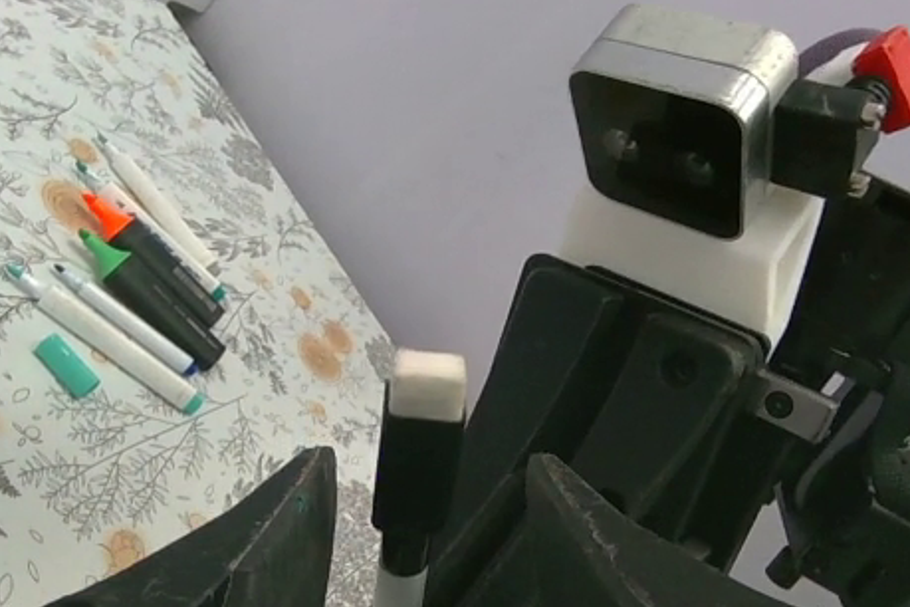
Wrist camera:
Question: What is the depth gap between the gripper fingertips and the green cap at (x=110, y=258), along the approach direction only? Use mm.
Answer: 230

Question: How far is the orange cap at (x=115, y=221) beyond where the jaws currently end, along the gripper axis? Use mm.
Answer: 261

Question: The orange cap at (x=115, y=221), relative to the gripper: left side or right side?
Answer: left

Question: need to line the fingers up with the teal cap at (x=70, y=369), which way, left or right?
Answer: left

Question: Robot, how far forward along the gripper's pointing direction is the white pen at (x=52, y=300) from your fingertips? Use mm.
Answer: 182

